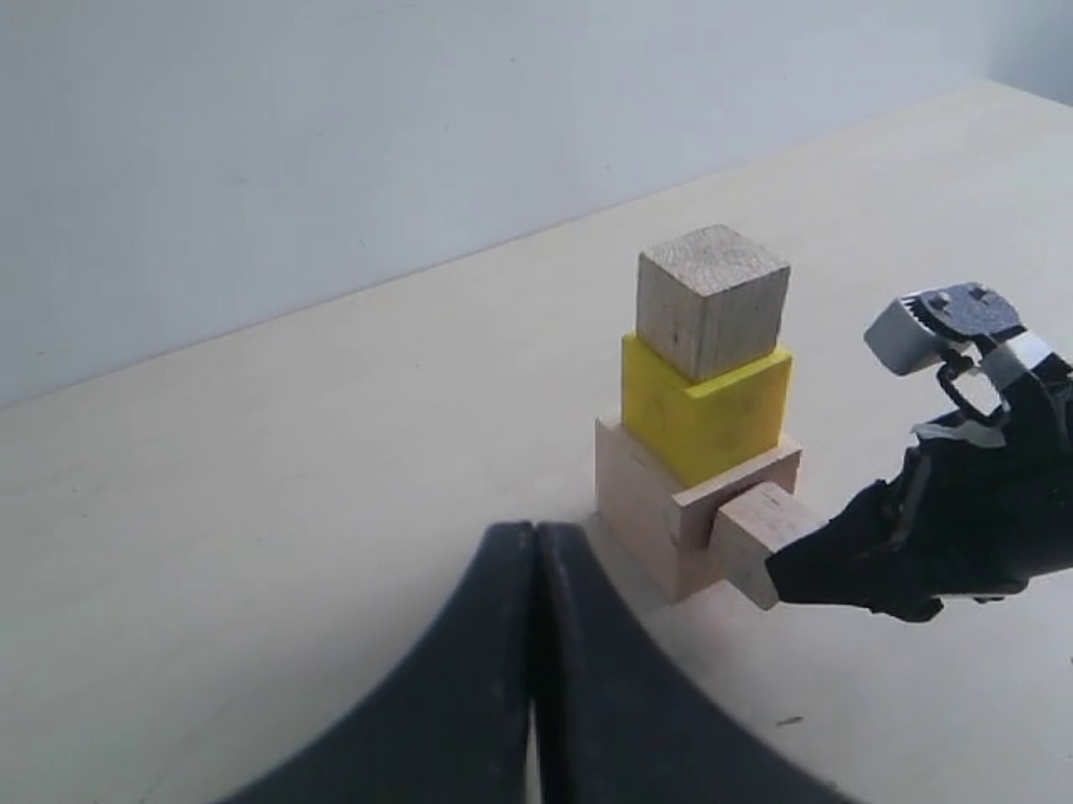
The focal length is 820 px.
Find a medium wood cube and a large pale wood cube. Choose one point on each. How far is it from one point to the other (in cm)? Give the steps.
Medium wood cube: at (713, 300), depth ≈ 33.1 cm
Large pale wood cube: at (637, 505), depth ≈ 41.6 cm
Difference across the image ≈ 9.8 cm
Depth difference = 41.6 − 33.1 = 8.5 cm
Straight-line distance = √(difference across the image² + depth difference²) = √(9.8² + 8.5²) = 13.0 cm
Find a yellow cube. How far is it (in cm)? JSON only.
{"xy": [696, 411], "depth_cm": 35.4}
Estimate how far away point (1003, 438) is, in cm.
27.6
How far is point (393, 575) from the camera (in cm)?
44.3
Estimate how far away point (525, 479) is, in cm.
49.3
